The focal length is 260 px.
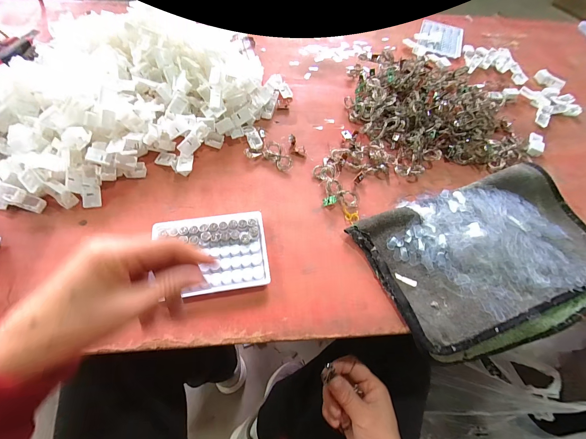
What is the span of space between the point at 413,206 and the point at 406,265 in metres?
0.09

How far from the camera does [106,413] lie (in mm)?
293

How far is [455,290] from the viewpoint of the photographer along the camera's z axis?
0.994 ft

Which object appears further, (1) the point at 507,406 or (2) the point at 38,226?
(1) the point at 507,406

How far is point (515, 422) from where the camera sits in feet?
1.55

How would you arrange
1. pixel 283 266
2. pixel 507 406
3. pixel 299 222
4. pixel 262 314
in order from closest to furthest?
pixel 262 314 < pixel 283 266 < pixel 299 222 < pixel 507 406

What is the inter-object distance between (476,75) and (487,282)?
1.463 feet

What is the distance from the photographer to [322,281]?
307 mm

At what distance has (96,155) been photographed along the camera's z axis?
0.33 metres

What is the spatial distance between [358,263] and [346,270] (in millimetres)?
18

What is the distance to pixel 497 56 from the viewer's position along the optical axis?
0.54 metres

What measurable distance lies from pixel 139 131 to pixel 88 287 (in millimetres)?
268

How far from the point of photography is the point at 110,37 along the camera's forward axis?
17.13 inches

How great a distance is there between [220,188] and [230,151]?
0.226 ft

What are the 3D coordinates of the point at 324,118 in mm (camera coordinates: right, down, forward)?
(53, -171, 448)

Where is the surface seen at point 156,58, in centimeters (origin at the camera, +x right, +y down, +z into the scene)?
(-20.3, -23.9, 39.2)

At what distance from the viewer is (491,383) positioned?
0.49m

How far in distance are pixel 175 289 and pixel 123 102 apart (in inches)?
11.80

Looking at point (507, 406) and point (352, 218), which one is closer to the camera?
point (352, 218)

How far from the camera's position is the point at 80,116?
1.126 ft

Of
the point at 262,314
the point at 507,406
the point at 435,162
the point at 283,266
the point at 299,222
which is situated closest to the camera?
the point at 262,314

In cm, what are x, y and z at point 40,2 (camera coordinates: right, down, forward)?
(-55.1, -47.4, 57.8)
